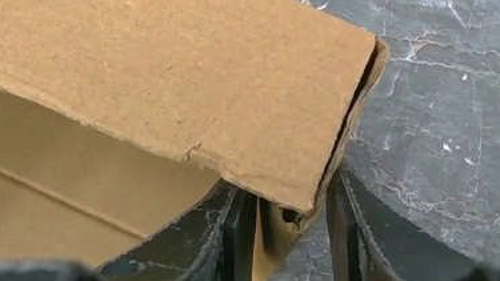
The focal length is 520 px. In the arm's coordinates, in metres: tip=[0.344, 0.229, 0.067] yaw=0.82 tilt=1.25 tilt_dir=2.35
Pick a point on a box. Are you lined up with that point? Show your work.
Box: pixel (76, 75)
Spot straight below the gripper: (289, 169)
Offset right in the image ≈ -0.047 m
Offset up in the image ≈ 0.008 m
Image right, in the arm's axes = (cos(yaw), sin(yaw)) = (cos(0.82), sin(0.82)) = (0.682, 0.731)
Image up, in the arm's axes = (-sin(yaw), cos(yaw)) = (-0.731, 0.682)
Move = offset right * image right + offset up * image up = -0.047 * (0.682, 0.731) + 0.008 * (-0.731, 0.682) = (-0.038, -0.029) m
Target = tip + move = (0.344, 0.229) + (-0.038, -0.029) = (0.306, 0.200) m
Distance to move = sqrt((-0.038)^2 + (-0.029)^2) = 0.048 m
Lined up (within 0.02 m)? 0.048 >= 0.02, so no
